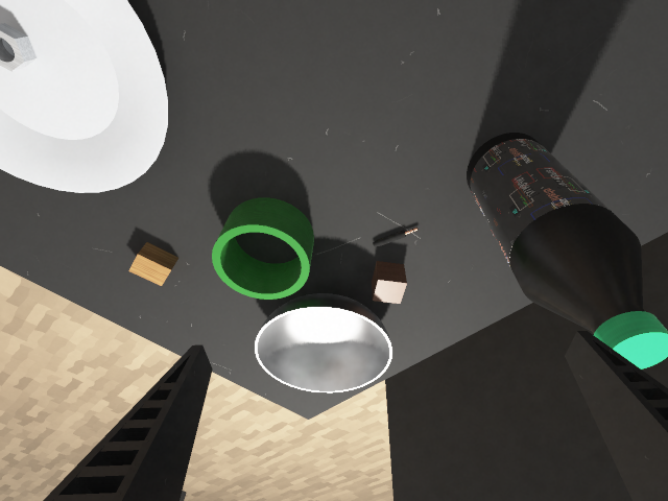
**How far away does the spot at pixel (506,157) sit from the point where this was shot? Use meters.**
0.280 m

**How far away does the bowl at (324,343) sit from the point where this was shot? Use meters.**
0.485 m

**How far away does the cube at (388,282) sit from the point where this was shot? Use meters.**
0.379 m

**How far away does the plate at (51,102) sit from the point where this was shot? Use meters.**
0.313 m

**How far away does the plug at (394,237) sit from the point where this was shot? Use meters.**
0.373 m

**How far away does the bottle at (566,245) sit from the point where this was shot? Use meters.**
0.197 m

